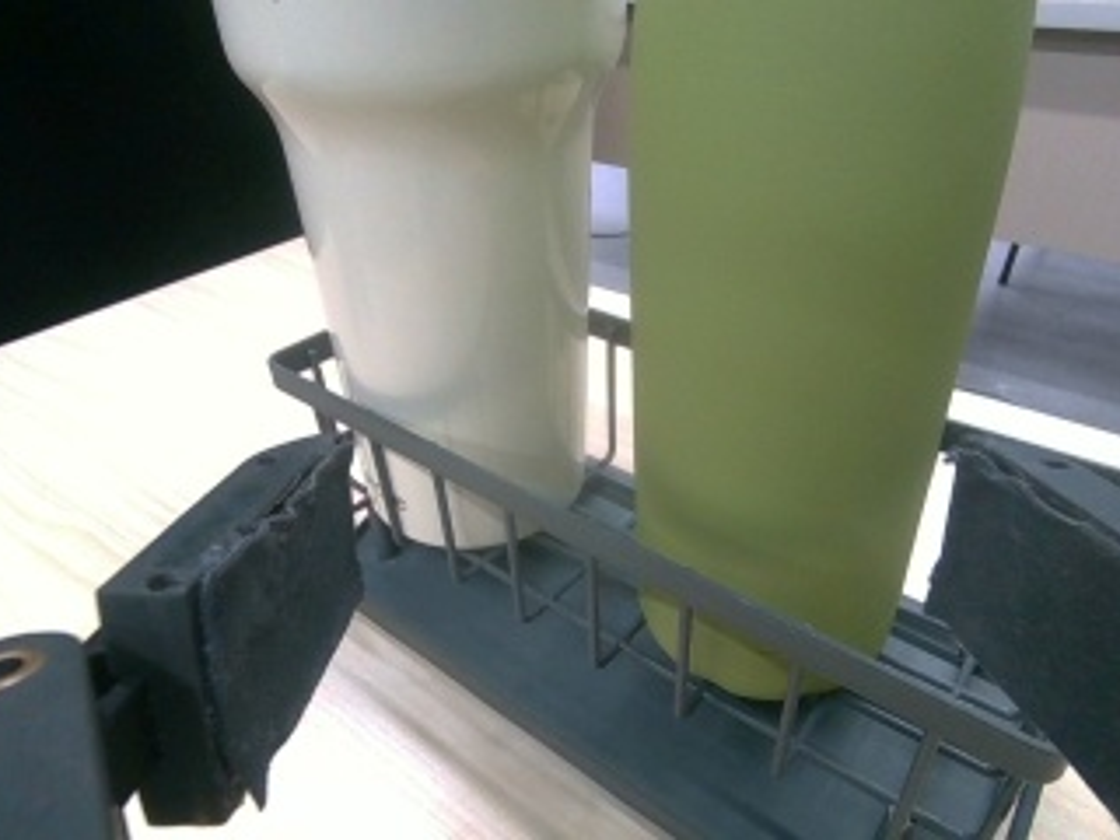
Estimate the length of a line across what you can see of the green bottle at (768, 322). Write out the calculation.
Physical span ≈ 6.3 cm
Edges: (634, 319), (967, 327)
Apparent span = √((967 - 634)² + (327 - 319)²) = 333 px
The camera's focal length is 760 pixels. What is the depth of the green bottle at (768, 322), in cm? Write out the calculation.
Distance from the camera = focal length · physical span / apparent span = 760 · 6.3 / 333 = 14.4 cm
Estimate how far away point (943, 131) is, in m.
0.117
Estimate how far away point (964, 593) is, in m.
0.094
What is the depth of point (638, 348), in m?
0.164
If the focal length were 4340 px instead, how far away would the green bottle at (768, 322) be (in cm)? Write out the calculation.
Distance from the camera = focal length · physical span / apparent span = 4340 · 6.3 / 333 = 82.1 cm
